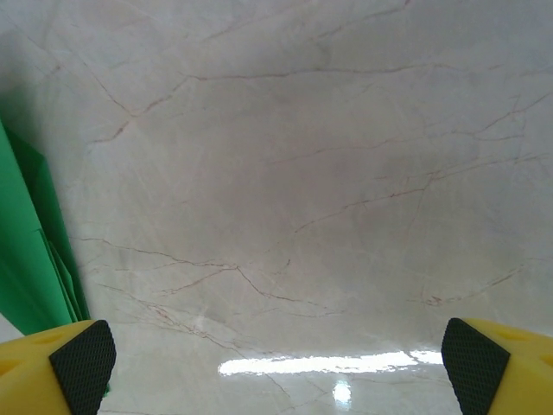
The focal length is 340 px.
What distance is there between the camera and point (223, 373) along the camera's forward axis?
0.15 metres

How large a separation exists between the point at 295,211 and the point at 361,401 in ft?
0.26

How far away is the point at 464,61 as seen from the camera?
0.366 ft

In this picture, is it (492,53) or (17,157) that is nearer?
(492,53)

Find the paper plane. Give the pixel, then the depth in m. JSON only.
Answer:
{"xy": [34, 251], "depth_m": 0.172}

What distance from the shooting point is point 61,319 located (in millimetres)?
173

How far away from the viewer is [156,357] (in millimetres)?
168

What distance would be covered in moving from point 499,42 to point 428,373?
4.53 inches

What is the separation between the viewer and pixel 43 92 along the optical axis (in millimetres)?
184

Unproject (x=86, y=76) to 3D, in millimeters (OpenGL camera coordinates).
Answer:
(-95, 68, -172)

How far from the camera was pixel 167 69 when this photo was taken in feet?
0.51

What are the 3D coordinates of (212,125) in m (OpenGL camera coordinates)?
(-0.026, 0.036, -0.147)

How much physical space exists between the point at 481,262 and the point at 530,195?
0.03 meters

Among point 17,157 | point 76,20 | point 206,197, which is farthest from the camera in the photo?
point 17,157

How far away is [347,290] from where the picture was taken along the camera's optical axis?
131 millimetres

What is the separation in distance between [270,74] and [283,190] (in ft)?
0.15

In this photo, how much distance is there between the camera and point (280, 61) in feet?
0.44

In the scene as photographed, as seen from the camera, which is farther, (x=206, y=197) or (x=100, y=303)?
(x=100, y=303)
